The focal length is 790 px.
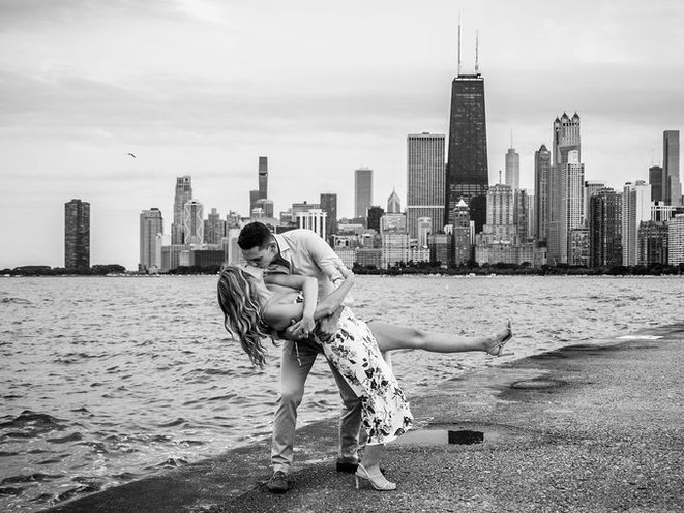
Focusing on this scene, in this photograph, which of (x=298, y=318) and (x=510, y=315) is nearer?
(x=298, y=318)

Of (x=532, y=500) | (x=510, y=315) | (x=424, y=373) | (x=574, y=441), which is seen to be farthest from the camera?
(x=510, y=315)

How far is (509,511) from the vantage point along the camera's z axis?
14.8 ft

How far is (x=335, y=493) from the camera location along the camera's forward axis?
514cm

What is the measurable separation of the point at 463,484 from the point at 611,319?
34.6 metres

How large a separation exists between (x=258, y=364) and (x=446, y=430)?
2.25 metres

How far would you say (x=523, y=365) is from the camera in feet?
38.1

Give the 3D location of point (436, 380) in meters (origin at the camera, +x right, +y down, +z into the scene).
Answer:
(1.91, 2.51, 15.96)

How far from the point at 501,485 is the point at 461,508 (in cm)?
53

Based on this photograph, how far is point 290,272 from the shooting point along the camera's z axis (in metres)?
5.29

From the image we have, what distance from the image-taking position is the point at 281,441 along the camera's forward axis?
5.49 metres

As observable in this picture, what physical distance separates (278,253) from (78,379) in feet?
47.6

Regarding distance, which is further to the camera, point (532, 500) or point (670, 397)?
point (670, 397)

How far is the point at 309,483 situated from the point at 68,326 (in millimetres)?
35741

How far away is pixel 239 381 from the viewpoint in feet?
56.4

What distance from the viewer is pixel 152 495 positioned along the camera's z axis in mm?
5320

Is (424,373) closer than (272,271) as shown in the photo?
No

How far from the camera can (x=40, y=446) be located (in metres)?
10.2

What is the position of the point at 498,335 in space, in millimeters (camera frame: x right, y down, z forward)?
(1147, 583, 5742)

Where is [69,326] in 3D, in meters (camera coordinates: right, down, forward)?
(-12.98, 3.35, 38.80)

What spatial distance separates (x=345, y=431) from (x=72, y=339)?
26.8 m

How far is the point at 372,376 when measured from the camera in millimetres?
5218

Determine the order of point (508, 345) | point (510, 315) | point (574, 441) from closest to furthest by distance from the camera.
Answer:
1. point (574, 441)
2. point (508, 345)
3. point (510, 315)
